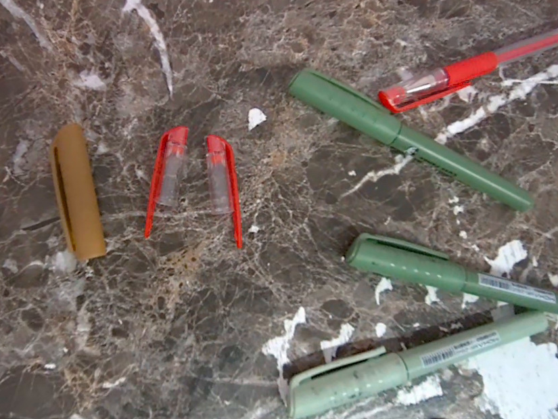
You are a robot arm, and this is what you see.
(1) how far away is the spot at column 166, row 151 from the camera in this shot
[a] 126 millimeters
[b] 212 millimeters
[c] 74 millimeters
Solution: b
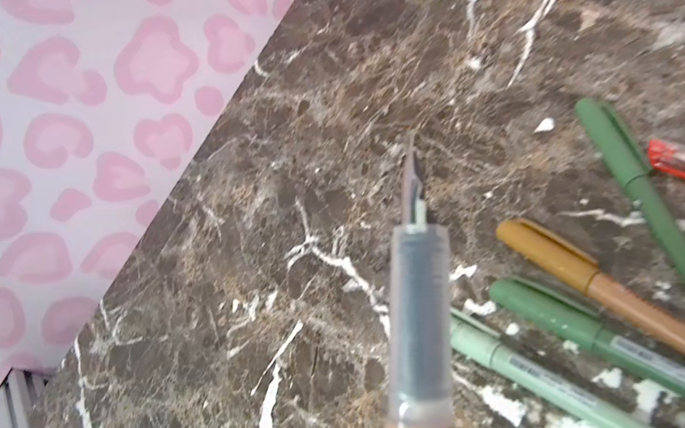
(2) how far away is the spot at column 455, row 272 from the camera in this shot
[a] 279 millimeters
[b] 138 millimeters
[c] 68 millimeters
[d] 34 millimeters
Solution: a
